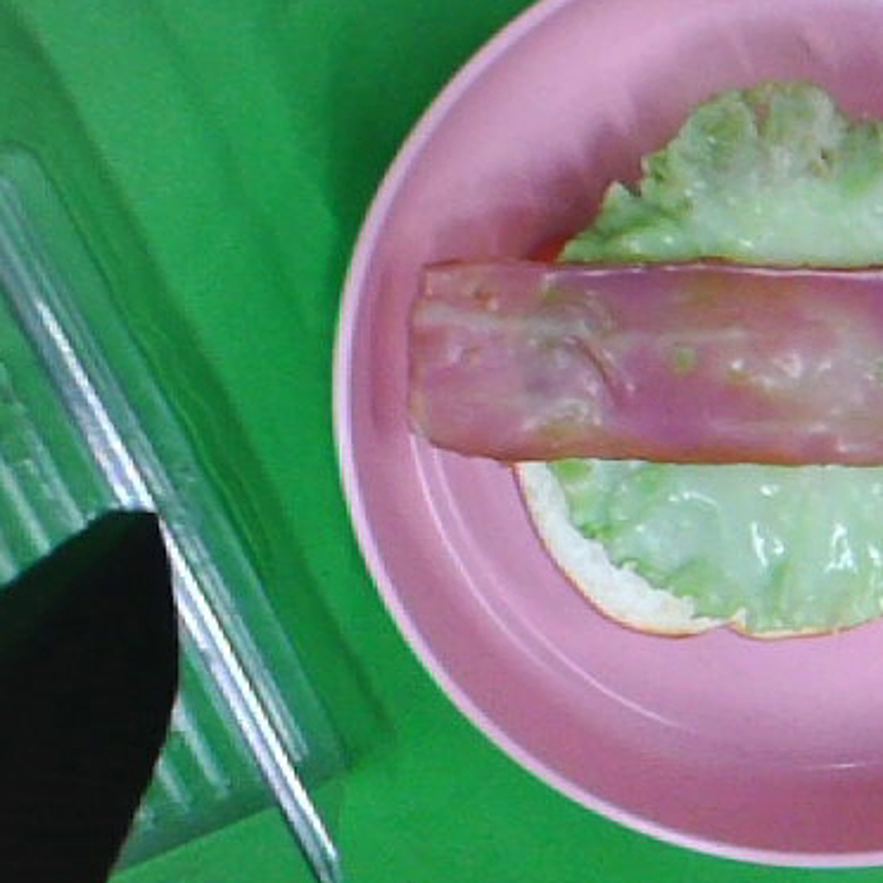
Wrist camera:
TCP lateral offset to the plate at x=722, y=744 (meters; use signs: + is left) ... -0.05
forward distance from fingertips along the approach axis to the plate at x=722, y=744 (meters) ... 0.12
